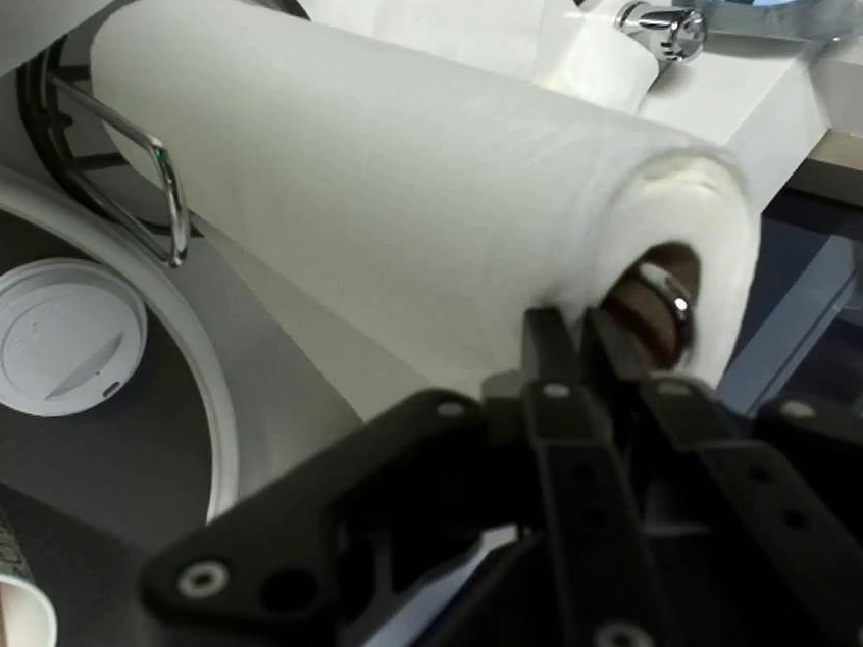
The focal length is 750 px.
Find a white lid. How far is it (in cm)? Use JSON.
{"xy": [53, 332], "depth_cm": 39.8}
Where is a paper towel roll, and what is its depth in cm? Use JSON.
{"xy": [524, 181], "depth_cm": 17.0}
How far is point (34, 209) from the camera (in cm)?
37.6
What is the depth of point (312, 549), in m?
0.09
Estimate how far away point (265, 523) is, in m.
0.09
